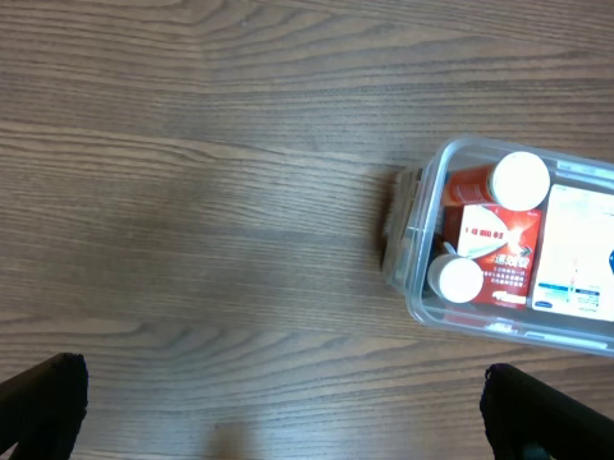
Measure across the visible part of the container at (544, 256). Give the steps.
True size ~ 14.0 cm
Endpoints: (531, 342), (562, 153)
Size in pixels = sqrt((562 - 531)**2 + (342 - 153)**2) = 192 px
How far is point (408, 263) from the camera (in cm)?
30.3
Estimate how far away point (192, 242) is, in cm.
36.2
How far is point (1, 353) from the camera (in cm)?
35.4
